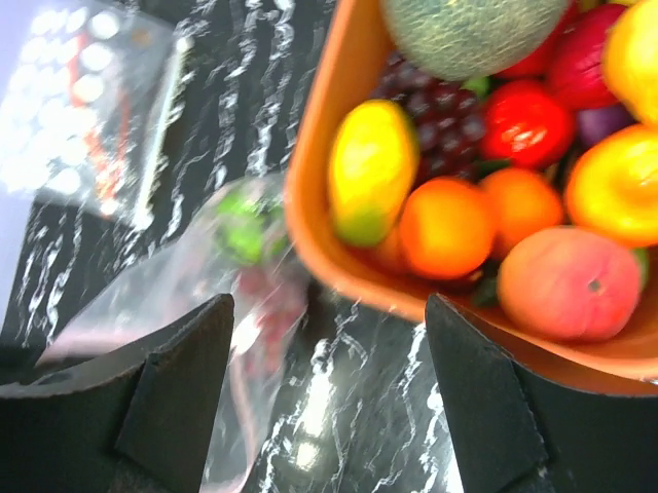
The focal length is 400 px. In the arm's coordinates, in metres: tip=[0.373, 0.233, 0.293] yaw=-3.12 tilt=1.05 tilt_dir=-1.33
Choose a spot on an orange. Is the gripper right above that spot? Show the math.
Orange: at (446, 221)
Going straight down, the gripper lands at: (393, 304)
Offset right in the picture ≈ 0.031 m
Offset up in the picture ≈ 0.056 m
Picture right, in the arm's axes = (cos(yaw), sin(yaw)) = (cos(-3.12), sin(-3.12)) = (-1.000, -0.022)
Picture up, in the arm's axes = (-sin(yaw), cos(yaw)) = (0.022, -1.000)
Move = offset right × picture right + offset up × picture up = 0.031 × (-1.000, -0.022) + 0.056 × (0.022, -1.000) = (-0.030, -0.057) m
Goal = tip + move = (0.373, 0.233) + (-0.030, -0.057) = (0.343, 0.176) m
Length of the move = √((-0.030)² + (-0.057)²) = 0.064 m
Lined up (within 0.02 m)? 0.064 ≥ 0.02, so no
